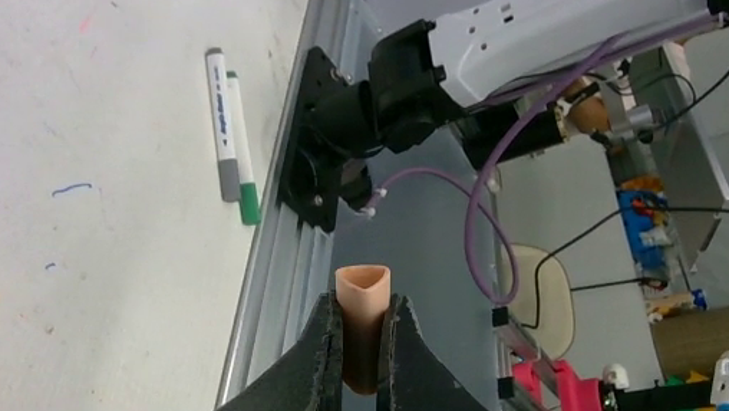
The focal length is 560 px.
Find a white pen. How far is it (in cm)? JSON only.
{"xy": [226, 153], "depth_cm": 41.5}
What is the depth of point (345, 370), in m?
0.13
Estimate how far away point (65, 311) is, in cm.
27.7
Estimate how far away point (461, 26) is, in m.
0.43
